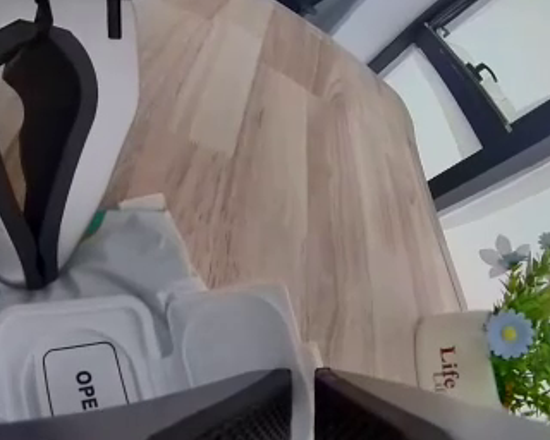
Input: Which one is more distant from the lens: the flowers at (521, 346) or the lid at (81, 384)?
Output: the flowers
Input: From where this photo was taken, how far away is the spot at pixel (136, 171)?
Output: approximately 17.1 centimeters
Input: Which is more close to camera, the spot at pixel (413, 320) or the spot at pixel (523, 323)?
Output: the spot at pixel (523, 323)
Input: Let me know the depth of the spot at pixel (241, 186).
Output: approximately 21.3 centimeters
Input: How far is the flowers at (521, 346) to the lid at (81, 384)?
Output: approximately 25.1 centimeters
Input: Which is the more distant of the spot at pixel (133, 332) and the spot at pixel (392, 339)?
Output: the spot at pixel (392, 339)
